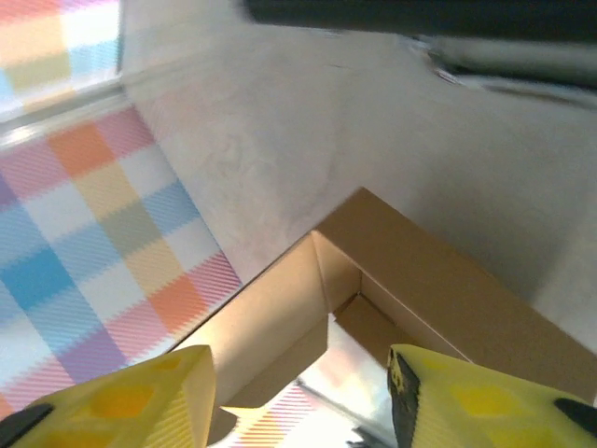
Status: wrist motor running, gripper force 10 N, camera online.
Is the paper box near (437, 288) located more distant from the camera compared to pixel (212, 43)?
No.

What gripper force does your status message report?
10 N

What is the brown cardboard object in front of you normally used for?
It is normally used for storing or carrying things.

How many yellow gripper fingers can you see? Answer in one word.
Two

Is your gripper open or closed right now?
It is open

